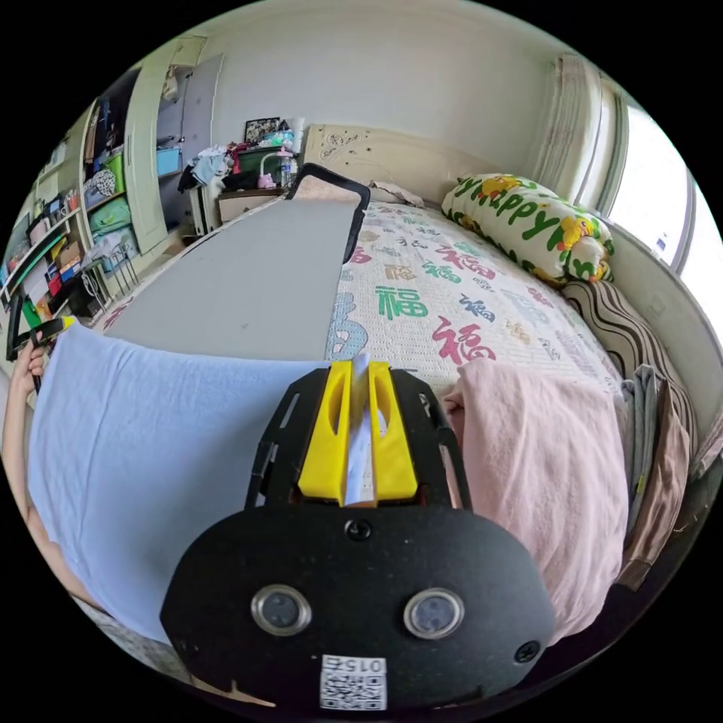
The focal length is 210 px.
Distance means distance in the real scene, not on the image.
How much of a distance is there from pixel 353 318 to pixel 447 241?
0.776 metres

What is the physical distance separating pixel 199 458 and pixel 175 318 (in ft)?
0.853

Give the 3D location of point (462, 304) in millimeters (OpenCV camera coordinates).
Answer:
(236, -139, 445)

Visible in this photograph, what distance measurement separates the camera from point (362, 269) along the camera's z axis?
477 mm

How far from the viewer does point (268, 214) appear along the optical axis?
748 mm

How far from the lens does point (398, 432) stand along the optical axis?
2.98 inches

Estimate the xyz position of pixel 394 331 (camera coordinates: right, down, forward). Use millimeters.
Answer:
(55, -55, 346)

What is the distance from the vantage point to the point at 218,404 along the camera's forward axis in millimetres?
200

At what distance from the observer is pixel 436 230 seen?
0.903m

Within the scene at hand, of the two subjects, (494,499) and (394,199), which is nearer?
(494,499)

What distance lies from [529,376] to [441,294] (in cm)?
28.7

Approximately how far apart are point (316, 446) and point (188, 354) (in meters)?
0.280

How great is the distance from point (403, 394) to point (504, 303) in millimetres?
599

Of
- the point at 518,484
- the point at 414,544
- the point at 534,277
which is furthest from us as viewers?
the point at 534,277

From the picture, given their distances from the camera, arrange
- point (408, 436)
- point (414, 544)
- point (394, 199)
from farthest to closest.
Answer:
point (394, 199), point (408, 436), point (414, 544)

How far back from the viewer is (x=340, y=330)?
327 mm

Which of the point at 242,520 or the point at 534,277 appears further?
the point at 534,277

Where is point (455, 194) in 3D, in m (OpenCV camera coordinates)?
(0.652, -1.176, 1.092)

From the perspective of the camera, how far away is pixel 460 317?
0.410m

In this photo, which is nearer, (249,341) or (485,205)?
(249,341)

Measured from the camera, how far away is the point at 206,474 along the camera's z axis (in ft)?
0.521

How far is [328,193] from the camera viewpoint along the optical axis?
1.107 metres

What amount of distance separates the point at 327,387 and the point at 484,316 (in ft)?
1.529
